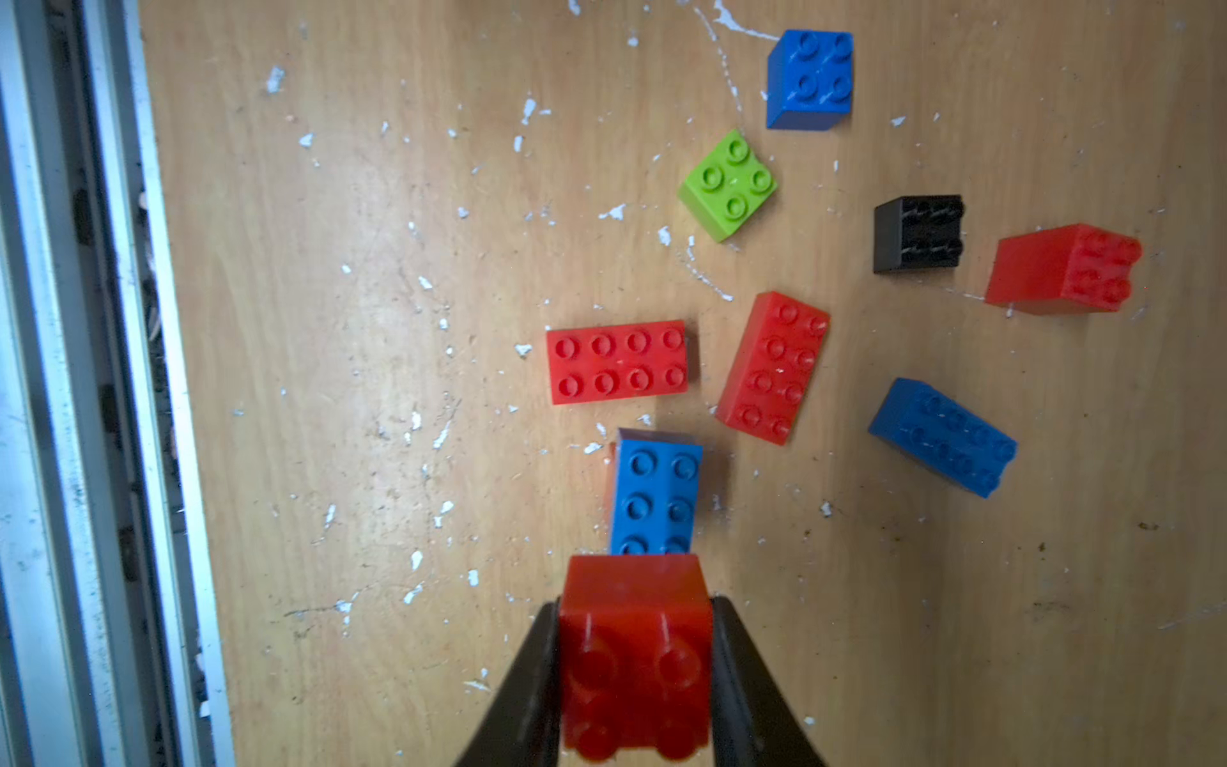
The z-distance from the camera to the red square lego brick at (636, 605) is 8.1 centimeters.
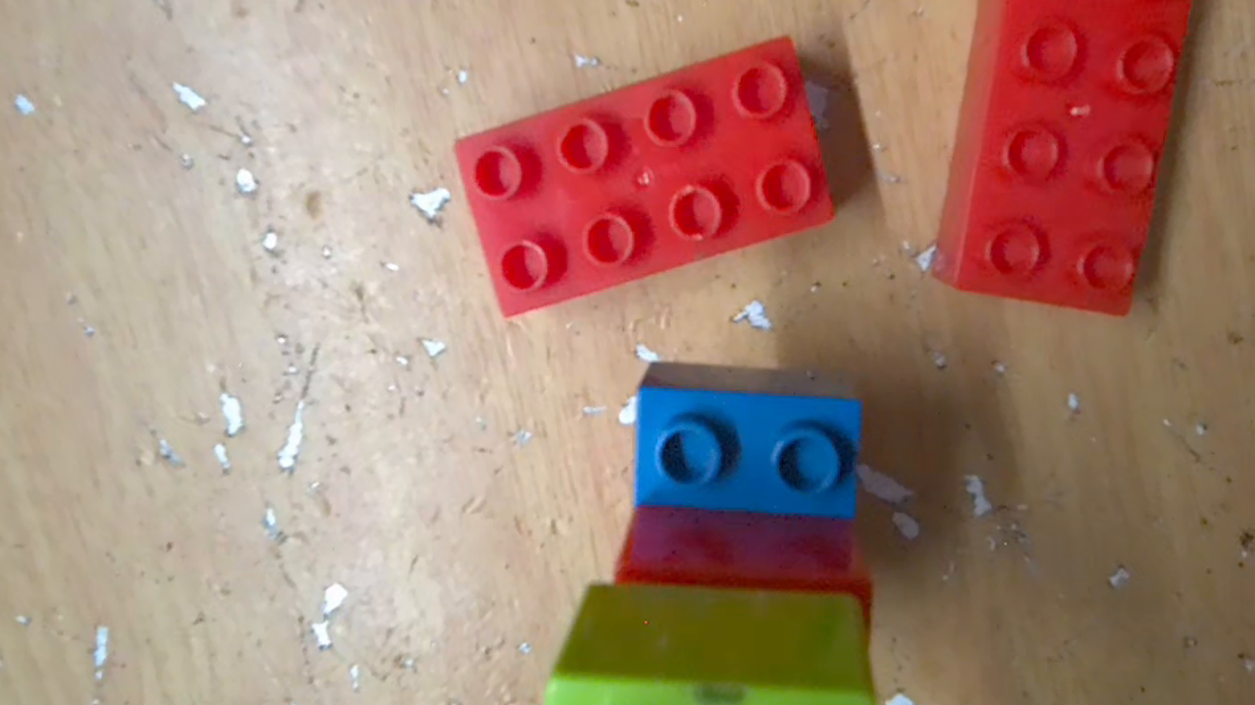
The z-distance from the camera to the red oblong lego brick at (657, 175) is 15.8 centimeters.
